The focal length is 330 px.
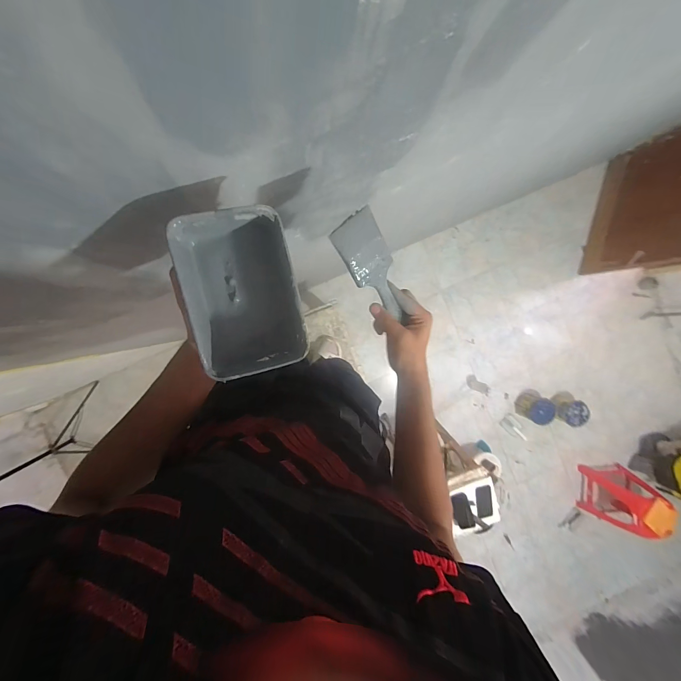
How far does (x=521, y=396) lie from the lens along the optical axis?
242.7cm

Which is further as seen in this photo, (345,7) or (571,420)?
(571,420)

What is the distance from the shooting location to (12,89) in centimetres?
18.0

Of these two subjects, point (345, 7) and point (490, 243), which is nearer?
point (345, 7)

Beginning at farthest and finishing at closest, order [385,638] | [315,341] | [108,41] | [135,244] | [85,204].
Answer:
[315,341] → [135,244] → [85,204] → [385,638] → [108,41]

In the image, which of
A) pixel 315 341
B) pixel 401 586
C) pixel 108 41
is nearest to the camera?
pixel 108 41

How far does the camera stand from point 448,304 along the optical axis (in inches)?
96.12

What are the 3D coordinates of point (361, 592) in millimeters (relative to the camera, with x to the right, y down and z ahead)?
(14, 168, 223)

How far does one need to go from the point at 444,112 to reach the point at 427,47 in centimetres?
18.2

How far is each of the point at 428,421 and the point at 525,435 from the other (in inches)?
91.93

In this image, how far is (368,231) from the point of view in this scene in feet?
1.38

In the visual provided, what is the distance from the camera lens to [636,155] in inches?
81.65

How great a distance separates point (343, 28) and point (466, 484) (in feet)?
6.02

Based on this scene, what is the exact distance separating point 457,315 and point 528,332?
1.739ft

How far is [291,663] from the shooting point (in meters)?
0.19

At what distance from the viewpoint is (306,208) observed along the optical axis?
1.944 feet

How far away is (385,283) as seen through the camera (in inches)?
18.51

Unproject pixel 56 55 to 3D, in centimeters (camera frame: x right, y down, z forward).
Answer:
(-14.8, -14.8, 17.4)

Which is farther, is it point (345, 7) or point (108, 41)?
point (345, 7)

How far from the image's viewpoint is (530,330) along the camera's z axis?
95.84 inches

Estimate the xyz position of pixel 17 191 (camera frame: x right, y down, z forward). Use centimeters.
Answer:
(-25.3, -11.6, 26.1)

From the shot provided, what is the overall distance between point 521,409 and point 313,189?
2468 millimetres

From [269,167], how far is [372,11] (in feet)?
0.65
